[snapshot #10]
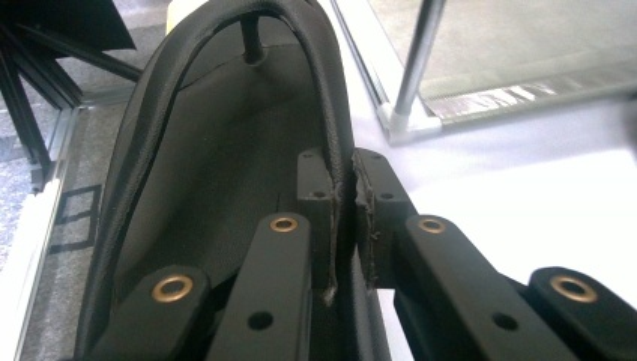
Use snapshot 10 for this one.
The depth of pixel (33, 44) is 86.4 centimeters.
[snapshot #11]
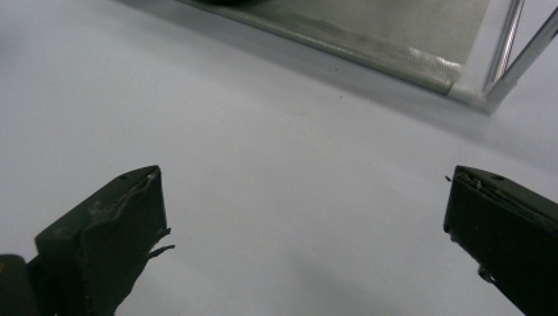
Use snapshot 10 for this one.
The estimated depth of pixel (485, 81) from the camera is 23.6 centimeters.
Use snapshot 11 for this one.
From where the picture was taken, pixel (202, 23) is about 29.5 centimeters away.
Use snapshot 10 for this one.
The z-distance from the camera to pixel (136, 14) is 118.6 centimeters.
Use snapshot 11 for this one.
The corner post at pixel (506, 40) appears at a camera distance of 27.4 centimeters.
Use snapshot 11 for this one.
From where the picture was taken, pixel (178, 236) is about 16.1 centimeters away.
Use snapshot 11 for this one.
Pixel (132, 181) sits 7.6 centimeters from the camera.
